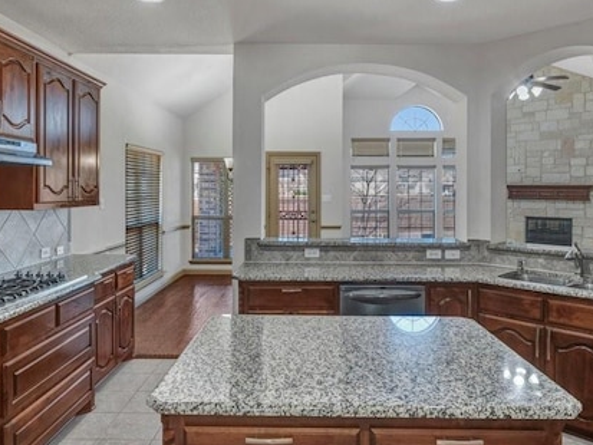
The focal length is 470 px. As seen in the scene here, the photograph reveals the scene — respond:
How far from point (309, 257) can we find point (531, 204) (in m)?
4.40

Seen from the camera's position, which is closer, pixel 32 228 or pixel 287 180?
pixel 32 228

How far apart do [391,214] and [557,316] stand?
5904 mm

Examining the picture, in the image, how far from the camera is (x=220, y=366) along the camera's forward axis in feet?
5.14

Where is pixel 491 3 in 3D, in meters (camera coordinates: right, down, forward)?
(1.24, -1.39, 2.93)

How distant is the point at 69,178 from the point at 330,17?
7.13ft

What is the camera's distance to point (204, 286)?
291 inches

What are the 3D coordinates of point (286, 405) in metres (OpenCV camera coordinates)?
(-0.03, 0.49, 1.29)

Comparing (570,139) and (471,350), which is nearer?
(471,350)

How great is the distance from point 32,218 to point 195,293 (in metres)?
3.51

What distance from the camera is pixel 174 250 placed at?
25.6ft

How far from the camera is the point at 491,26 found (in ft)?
11.0

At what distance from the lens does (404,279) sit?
323 cm

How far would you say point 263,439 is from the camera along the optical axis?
4.31ft

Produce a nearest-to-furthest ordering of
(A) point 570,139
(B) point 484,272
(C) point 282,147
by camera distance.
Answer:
(B) point 484,272 < (A) point 570,139 < (C) point 282,147

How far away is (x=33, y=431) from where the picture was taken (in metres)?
2.56

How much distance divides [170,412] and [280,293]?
78.8 inches

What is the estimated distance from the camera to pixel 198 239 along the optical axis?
842 centimetres

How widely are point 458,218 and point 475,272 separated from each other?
716 millimetres

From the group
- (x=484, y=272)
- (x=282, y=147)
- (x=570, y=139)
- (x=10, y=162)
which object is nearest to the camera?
(x=10, y=162)

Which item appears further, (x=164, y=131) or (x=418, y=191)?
(x=418, y=191)

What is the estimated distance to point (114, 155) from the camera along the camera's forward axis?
5203mm

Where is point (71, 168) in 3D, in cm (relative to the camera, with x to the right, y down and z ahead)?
(-162, -39, 342)
